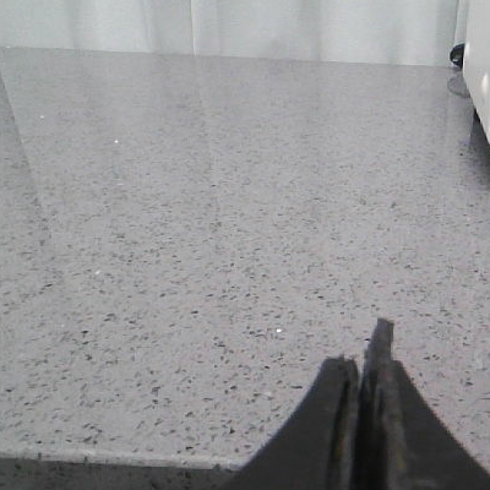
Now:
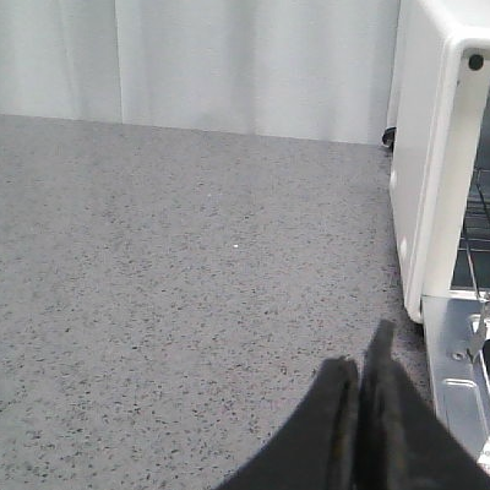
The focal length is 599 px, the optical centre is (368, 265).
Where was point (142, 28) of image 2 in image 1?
out of view
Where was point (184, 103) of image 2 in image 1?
[252, 33]
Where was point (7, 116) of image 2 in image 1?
[86, 56]
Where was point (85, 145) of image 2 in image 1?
[159, 71]
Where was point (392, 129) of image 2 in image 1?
[460, 45]
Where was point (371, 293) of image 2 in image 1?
[449, 157]
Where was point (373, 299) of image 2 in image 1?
[451, 161]
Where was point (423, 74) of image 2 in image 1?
out of view
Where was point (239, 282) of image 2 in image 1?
[313, 150]
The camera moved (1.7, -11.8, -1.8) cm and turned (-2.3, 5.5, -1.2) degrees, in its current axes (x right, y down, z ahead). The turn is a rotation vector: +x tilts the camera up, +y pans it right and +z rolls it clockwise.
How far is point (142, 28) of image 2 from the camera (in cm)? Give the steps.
Same point in image 1: out of view, so can't triangulate
Depth by eye ≈ 66.8 cm
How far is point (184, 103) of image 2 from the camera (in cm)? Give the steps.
Same point in image 1: (252, 33)
Lens distortion: small
With the camera's turn undone = (252, 33) rotated by (2.3, -5.5, 1.2) degrees = (194, -4)
Parallax in y = -4 − 103 = -107 px
Pixels from centre = -4 − 265 = -269 px
Depth = (focal length × move down − pixels from centre × move ahead) / parallax = (599 × (-11.8) − (-269) × (-1.8)) / (-107) = (-7068.2 − 484.2) / (-107) = -7552.4 / (-107) = 70.6 cm
